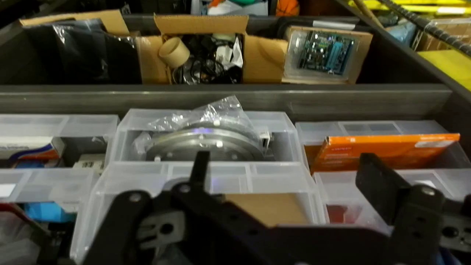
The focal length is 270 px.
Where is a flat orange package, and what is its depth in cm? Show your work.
Pixel: (400, 146)
Opposite edges: (317, 154), (445, 150)
Size in pixels = √((445 - 317)² + (154 - 150)²) = 128 px
True size ≈ 22.7 cm
Distance from the camera = focal length · true size / size in pixels = 270 · 22.7 / 128 = 47.9 cm
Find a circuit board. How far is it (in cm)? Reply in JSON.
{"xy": [327, 51], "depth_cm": 69.8}
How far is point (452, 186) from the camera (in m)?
0.383
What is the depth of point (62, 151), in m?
0.484
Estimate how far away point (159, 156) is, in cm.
41.3
